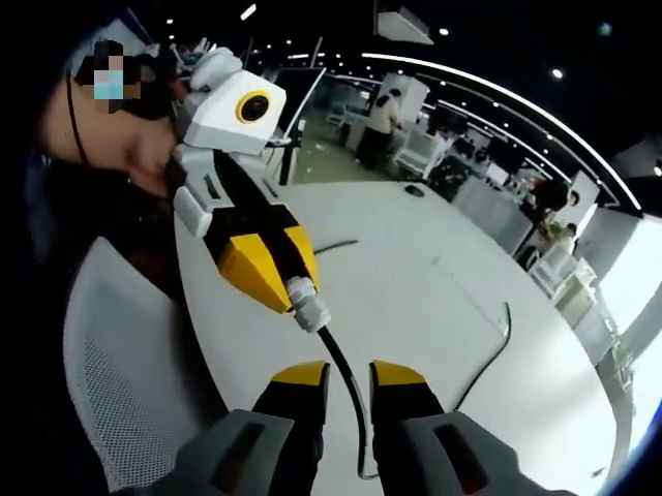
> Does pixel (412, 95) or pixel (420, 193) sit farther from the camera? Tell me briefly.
That's pixel (412, 95).
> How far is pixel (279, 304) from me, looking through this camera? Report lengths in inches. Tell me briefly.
Maybe 4.6 in.
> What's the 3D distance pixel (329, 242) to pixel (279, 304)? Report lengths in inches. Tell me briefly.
Straight line: 15.4 in.
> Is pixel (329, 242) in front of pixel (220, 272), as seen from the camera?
Nope.
